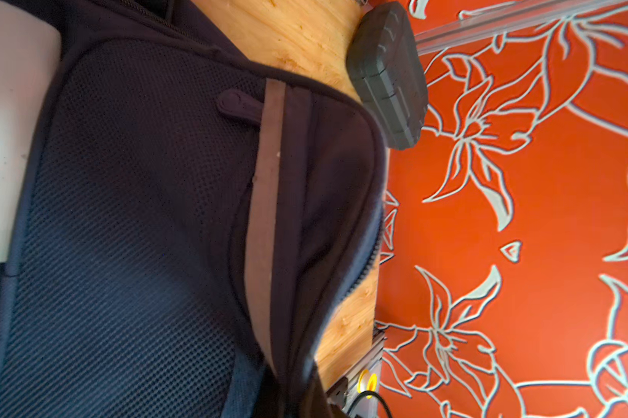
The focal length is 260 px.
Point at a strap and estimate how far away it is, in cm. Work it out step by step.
Location: (265, 205)
Edge pixels: (259, 344), (268, 79)
Size in pixels = sqrt((268 - 259)**2 + (344 - 79)**2) = 265 px
True size ~ 10.6 cm
Depth = focal length * true size / size in pixels = 260 * 10.6 / 265 = 10.4 cm
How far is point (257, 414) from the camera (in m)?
0.065
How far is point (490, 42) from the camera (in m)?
0.542
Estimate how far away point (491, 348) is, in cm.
58.4
